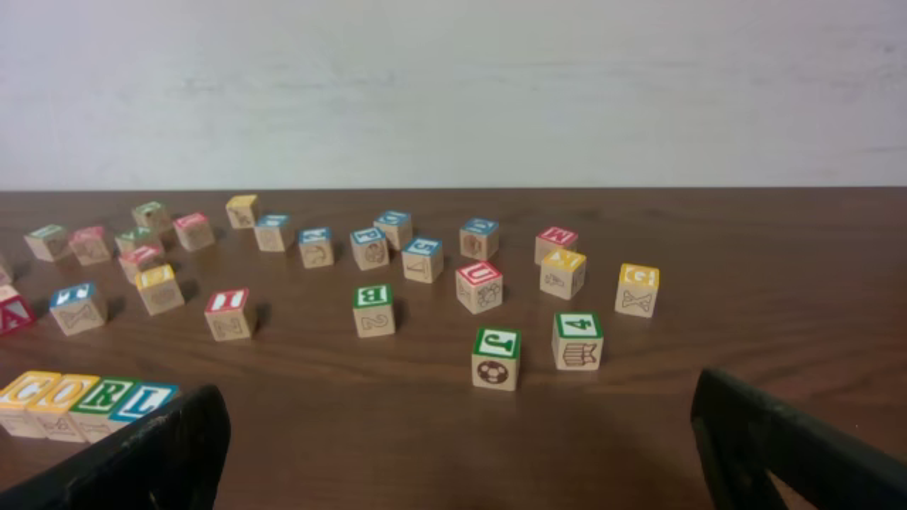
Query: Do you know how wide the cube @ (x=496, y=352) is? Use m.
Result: 0.031 m
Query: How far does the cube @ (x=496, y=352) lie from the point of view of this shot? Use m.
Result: 0.309 m
